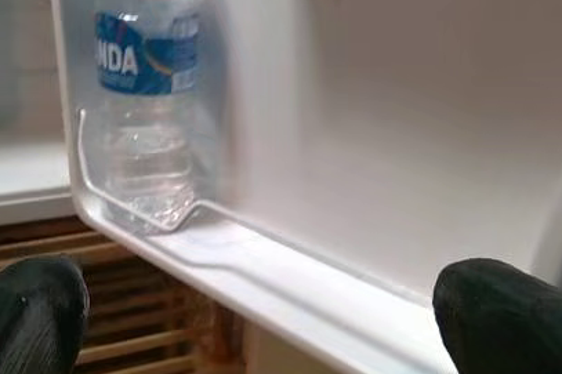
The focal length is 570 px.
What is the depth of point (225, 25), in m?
0.333
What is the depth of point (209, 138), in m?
0.358
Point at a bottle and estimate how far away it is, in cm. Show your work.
Location: (147, 6)
Endpoints: (97, 60), (196, 60)
Apparent size = 196 - 97 = 99 px
Actual size ~ 5.7 cm
Depth = focal length * actual size / apparent size = 570 * 5.7 / 99 = 32.8 cm
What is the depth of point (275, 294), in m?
0.326
